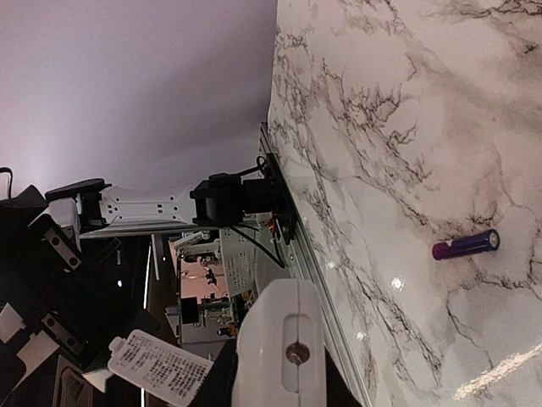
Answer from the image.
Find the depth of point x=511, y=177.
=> 9.7 cm
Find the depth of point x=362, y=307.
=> 24.8 cm
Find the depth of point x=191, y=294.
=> 370.6 cm
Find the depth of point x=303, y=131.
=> 38.3 cm
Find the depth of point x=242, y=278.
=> 100.6 cm
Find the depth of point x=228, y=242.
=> 86.8 cm
